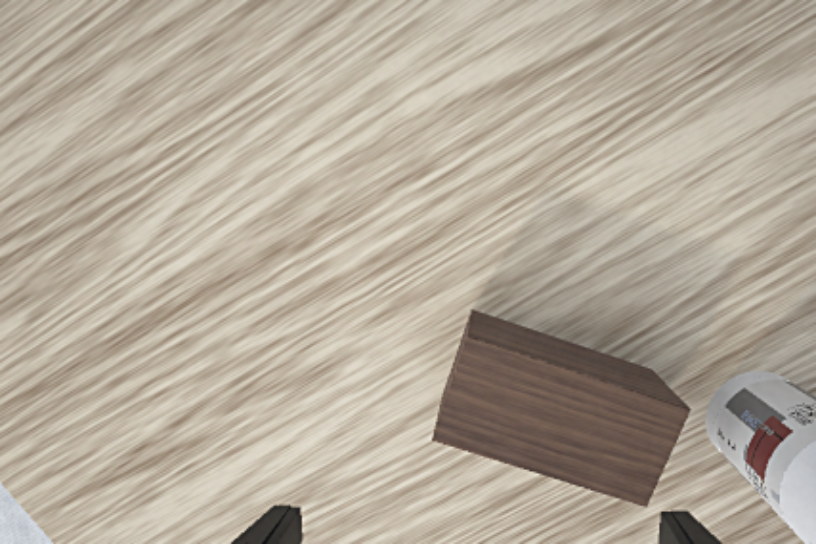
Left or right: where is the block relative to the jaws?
right
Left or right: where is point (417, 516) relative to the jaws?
left
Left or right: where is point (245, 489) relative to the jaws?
left
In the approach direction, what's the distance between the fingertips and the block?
4.7 in
